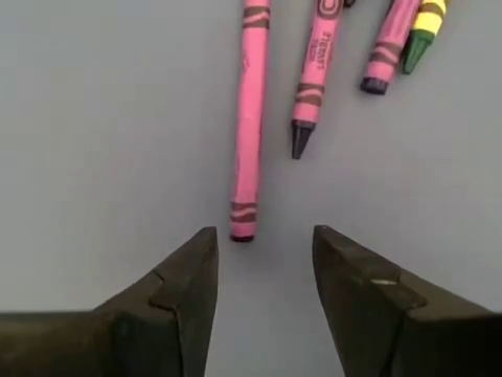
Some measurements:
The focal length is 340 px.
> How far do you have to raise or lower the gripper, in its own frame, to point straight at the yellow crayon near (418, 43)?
2.4 inches up
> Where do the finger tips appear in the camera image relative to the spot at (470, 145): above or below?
below
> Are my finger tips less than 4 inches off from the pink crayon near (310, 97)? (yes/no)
yes
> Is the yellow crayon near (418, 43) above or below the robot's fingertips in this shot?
above
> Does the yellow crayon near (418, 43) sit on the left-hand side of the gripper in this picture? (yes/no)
no
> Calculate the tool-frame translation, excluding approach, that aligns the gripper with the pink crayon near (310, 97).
0.5 inches right, 1.8 inches up
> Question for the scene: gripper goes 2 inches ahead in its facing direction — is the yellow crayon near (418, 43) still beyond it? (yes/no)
no
